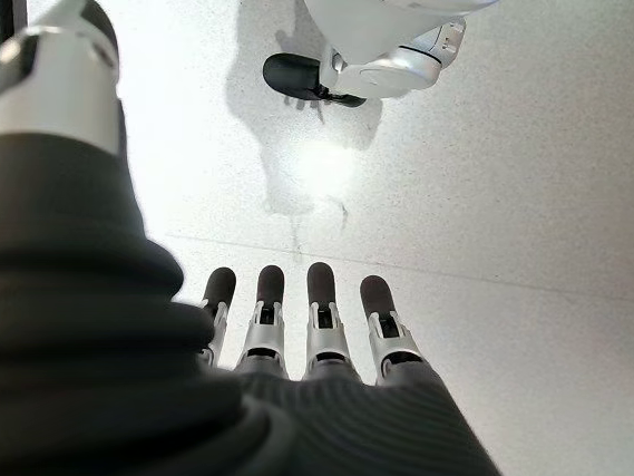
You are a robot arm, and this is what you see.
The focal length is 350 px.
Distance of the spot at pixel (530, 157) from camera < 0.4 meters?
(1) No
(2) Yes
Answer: 1
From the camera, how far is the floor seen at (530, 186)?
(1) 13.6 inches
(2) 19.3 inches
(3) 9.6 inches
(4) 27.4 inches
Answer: 4
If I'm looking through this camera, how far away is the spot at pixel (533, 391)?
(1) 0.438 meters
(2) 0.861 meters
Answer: 2
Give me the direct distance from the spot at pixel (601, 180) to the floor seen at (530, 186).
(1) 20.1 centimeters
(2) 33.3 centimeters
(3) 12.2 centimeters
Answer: 3
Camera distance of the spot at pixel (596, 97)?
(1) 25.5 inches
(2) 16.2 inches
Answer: 1
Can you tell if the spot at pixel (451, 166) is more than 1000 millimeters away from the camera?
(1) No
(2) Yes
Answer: 1
